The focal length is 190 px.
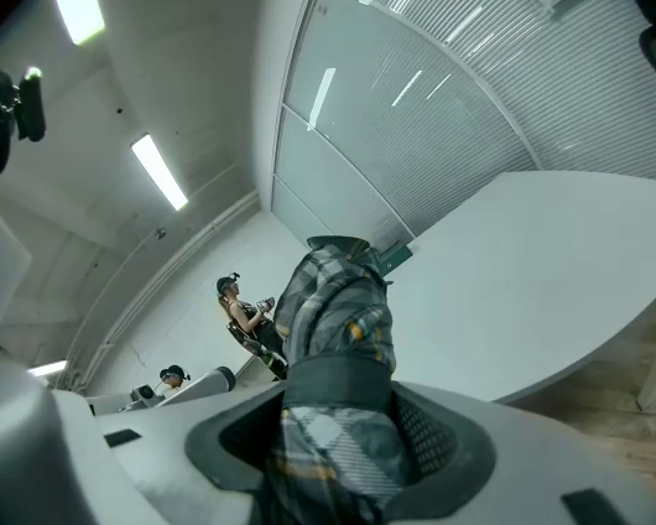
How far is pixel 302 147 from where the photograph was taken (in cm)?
175.9

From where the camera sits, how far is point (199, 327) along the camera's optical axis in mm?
2633

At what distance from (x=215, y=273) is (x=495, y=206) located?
347.2 centimetres

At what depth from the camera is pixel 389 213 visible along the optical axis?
1.60 m

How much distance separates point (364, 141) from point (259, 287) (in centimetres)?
262.2

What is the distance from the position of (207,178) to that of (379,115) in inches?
118.70

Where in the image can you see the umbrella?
(344, 312)

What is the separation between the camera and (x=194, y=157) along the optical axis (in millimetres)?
2360

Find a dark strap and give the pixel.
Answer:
(339, 384)

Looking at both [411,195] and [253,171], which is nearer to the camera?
[411,195]

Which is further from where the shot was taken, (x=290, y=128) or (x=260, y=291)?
(x=260, y=291)

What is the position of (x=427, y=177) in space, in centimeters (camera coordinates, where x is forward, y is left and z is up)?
(113.3, -66.4, 59.2)

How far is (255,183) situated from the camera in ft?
9.55

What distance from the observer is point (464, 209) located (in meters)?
0.76

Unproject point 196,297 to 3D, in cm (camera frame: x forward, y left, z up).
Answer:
(273.4, 218.5, -53.5)

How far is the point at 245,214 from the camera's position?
10.754 ft

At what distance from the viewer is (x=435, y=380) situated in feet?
0.85

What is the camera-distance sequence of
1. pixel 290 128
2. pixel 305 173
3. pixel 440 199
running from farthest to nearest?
1. pixel 305 173
2. pixel 290 128
3. pixel 440 199

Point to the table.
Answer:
[552,275]

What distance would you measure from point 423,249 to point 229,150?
10.799 ft
